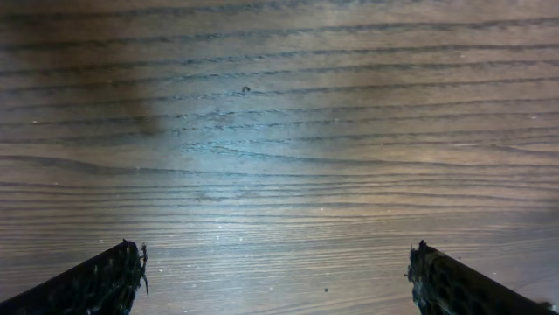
The surface at (115, 37) is at a depth of 0.08 m.
From the camera's viewpoint, the farther of the surface at (214, 106) and the surface at (278, 291) is the surface at (278, 291).
The difference in camera distance, the surface at (155, 227) minus the surface at (493, 29), is 0.05 m.
Comparing the surface at (507, 157) and the surface at (106, 110), the more distant object is the surface at (507, 157).
